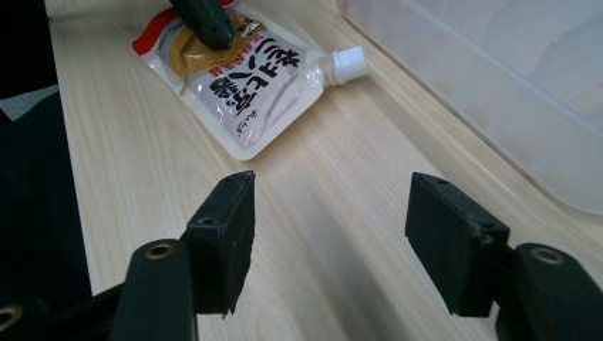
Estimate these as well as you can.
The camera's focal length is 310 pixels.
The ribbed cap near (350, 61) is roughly 1.9 cm across.
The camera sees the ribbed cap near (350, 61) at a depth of 18.7 cm.
